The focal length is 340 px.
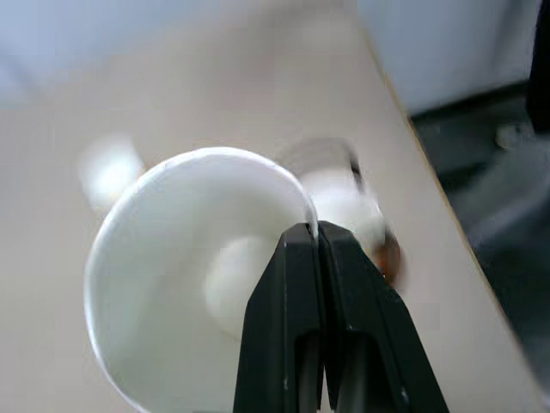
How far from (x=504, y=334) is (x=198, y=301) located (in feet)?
0.83

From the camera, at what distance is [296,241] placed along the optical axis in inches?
3.09

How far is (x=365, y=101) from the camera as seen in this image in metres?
0.40

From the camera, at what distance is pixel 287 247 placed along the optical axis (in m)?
0.08

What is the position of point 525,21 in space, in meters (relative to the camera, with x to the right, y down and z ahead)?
(0.645, -0.482, 0.862)

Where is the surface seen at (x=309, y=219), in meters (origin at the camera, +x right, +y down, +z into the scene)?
(0.009, 0.003, 0.090)

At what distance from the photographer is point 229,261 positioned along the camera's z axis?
0.14 metres

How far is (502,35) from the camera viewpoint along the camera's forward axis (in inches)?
34.90

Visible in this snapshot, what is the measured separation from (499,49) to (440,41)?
0.599 feet

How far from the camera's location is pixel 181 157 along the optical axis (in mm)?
88

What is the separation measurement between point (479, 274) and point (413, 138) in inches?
5.96

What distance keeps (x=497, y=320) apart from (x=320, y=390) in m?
0.27

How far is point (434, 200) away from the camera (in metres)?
0.32

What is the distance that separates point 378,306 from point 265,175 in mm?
45

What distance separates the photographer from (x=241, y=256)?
143 millimetres

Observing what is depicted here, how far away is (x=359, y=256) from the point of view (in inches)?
2.89

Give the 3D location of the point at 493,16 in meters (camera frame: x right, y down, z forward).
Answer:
(0.554, -0.486, 0.847)
